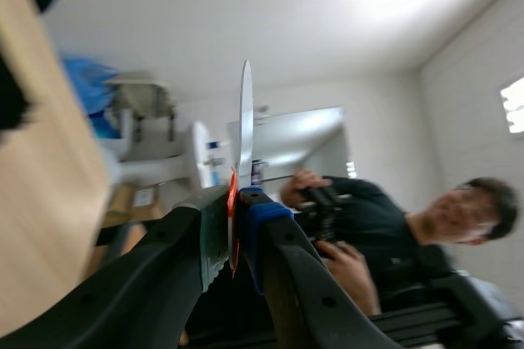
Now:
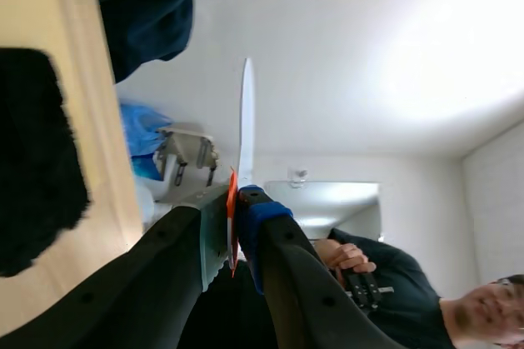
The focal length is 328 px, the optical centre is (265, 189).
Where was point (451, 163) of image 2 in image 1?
[409, 77]
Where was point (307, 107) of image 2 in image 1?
[259, 36]
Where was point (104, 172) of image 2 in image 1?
[50, 111]
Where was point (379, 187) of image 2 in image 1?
[343, 112]
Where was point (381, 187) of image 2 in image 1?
[344, 111]
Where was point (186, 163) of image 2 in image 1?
[142, 117]
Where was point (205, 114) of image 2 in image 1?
[152, 59]
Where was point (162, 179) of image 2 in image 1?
[120, 137]
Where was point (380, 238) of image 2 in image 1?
[348, 164]
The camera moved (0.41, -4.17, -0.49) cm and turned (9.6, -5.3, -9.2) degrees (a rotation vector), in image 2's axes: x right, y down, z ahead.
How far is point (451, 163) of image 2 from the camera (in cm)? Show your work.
In image 1: (409, 77)
Lens distortion: small
Without the rotation = (409, 77) rotated by (-9.6, 5.3, 9.2) degrees = (453, 158)
Disparity in y = 158 - 163 = -5 px, too small to triangulate
Estimated depth: about 242.7 cm
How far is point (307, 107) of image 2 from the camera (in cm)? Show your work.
In image 1: (259, 36)
Lens distortion: small
Without the rotation = (259, 36) rotated by (-9.6, 5.3, 9.2) degrees = (308, 101)
Disparity in y = 101 - 107 = -6 px, too small to triangulate
Estimated depth: about 182.7 cm
